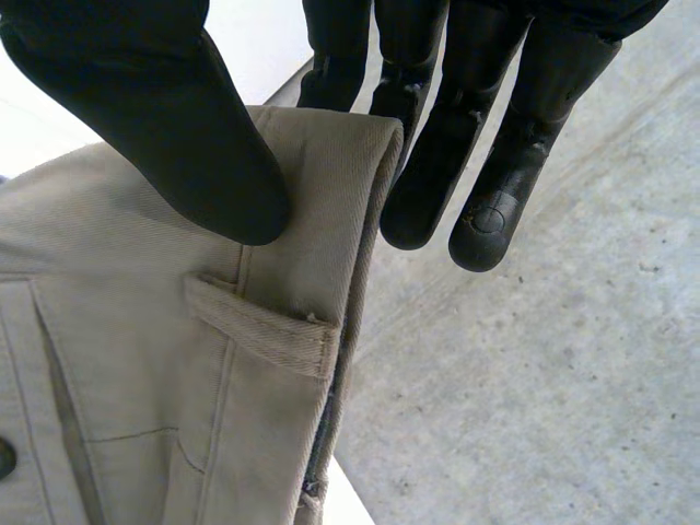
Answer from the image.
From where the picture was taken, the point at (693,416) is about 56.4 cm away.
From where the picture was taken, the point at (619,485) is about 57.7 cm away.
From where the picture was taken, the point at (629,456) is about 58.0 cm away.
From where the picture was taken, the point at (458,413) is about 67.3 cm away.
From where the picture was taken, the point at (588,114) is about 70.3 cm away.
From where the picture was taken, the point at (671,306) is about 60.1 cm away.
